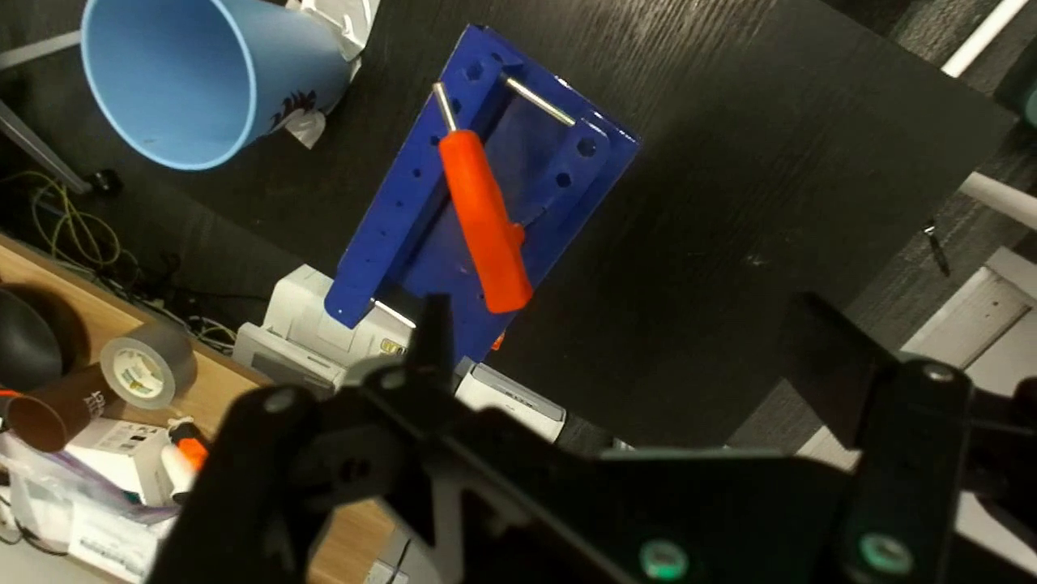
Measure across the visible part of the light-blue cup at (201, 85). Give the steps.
Real size ≈ 14.3 cm
Opposite edges: (88, 85), (348, 85)
Apparent size = 348 - 88 = 260 px
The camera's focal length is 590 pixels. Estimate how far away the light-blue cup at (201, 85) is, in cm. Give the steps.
Distance from the camera = focal length * real size / apparent size = 590 * 14.3 / 260 = 32.5 cm
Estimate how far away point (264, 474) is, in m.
0.090
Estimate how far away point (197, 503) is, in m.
0.085
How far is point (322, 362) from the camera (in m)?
1.449
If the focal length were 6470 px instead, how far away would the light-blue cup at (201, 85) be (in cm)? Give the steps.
Distance from the camera = focal length * real size / apparent size = 6470 * 14.3 / 260 = 355.9 cm
